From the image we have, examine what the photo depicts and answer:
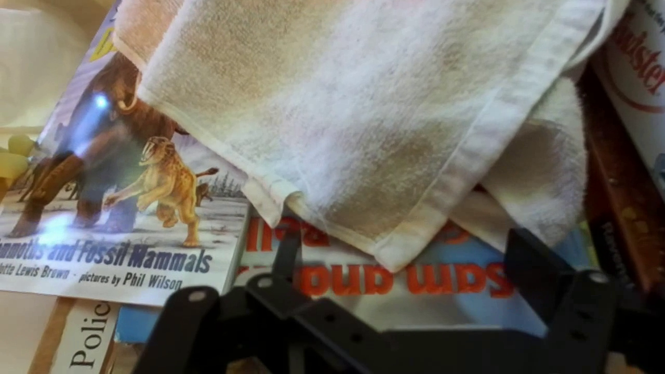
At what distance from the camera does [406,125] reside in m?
0.15

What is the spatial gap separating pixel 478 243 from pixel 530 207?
0.085 ft

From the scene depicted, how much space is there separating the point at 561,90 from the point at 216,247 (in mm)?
151

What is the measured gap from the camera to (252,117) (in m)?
0.18

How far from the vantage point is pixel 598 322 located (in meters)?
0.09

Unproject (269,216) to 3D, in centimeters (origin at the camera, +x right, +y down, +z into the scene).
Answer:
(-2.8, 1.1, 16.1)

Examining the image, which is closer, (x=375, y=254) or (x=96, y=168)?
(x=375, y=254)

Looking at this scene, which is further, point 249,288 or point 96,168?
point 96,168

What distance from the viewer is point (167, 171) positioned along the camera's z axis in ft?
0.59

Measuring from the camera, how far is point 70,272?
0.16m

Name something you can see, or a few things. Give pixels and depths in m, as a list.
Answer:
- towel (354,108): 0.159 m

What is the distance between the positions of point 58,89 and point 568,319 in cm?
34.3

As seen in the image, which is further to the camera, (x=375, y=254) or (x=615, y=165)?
(x=615, y=165)

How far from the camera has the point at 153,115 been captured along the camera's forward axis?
198 millimetres

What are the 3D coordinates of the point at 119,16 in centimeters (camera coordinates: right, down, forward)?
(-11.8, -9.5, 20.9)

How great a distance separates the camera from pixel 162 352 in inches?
3.36

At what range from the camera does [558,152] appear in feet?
0.48

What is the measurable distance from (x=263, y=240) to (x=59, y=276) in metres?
0.09
